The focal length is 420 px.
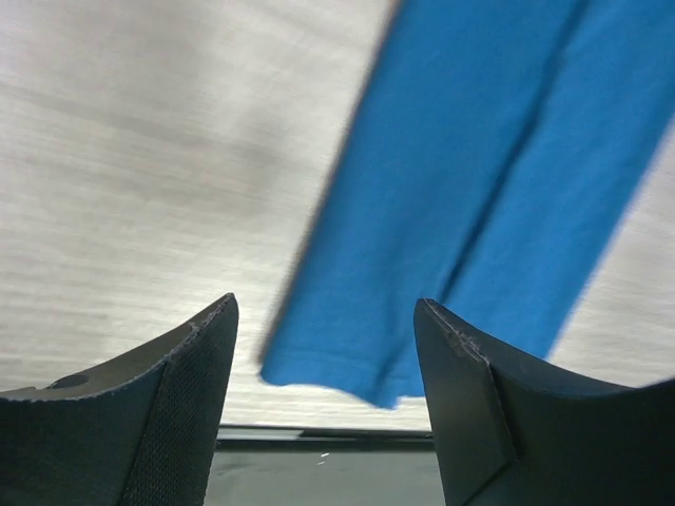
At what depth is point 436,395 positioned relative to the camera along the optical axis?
0.391ft

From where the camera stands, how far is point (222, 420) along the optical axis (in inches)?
9.97

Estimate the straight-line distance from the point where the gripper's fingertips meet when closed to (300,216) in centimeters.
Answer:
8.9

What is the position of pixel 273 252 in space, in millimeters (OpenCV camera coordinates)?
(-36, -2, 229)

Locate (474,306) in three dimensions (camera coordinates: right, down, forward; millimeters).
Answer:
(93, 35, 285)

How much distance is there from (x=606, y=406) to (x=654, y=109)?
0.318 m

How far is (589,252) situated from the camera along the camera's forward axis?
303 mm

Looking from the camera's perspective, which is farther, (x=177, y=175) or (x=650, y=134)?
(x=650, y=134)

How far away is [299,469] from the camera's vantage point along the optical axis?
0.284 m

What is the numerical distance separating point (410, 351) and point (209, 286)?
13.9 centimetres

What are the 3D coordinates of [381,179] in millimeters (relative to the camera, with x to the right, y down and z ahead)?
(24, -43, 234)

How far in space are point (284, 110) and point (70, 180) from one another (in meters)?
0.105

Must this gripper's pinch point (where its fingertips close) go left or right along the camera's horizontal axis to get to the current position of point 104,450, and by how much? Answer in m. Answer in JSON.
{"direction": "left", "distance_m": 0.031}

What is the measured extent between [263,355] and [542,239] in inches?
7.99

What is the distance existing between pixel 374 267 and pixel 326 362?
6.8cm

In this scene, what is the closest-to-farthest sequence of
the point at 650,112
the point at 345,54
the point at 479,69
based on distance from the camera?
the point at 345,54 < the point at 479,69 < the point at 650,112

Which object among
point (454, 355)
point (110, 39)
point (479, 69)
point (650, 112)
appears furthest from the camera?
point (650, 112)

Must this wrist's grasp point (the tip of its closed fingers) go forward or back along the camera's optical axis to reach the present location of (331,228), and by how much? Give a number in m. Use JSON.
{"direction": "forward", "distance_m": 0.085}

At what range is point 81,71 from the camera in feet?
0.577

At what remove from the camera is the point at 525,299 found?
11.73 inches

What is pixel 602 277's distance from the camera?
1.046ft

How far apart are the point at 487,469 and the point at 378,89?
189 mm

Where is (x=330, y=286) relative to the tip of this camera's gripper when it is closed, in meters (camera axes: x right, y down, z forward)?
(-0.001, 0.000, 0.097)

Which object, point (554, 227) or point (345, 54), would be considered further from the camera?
point (554, 227)

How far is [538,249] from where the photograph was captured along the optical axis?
28.7 cm

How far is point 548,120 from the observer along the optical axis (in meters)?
0.256

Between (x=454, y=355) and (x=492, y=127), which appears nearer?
(x=454, y=355)
